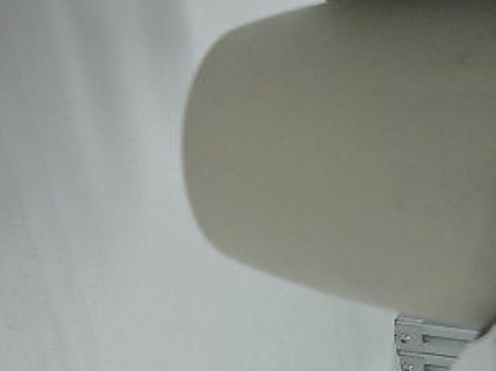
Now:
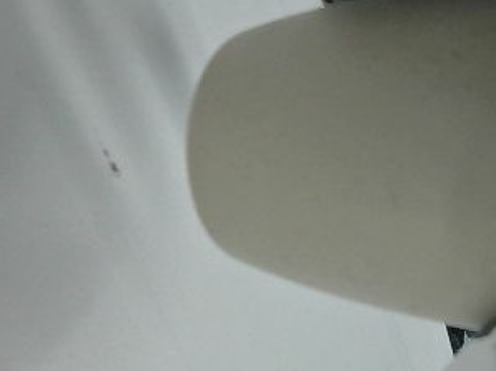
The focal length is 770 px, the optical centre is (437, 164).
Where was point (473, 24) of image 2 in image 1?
moved
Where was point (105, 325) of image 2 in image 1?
out of view
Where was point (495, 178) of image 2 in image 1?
moved
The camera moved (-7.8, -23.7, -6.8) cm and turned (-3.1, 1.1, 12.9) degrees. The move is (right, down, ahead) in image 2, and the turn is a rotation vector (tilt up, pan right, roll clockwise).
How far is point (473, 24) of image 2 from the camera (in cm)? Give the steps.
Match in image 1: it moved, so can't triangulate
Depth ≈ 12.3 cm
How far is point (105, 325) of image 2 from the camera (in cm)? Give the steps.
Match in image 1: out of view, so can't triangulate
Depth ≈ 23.8 cm
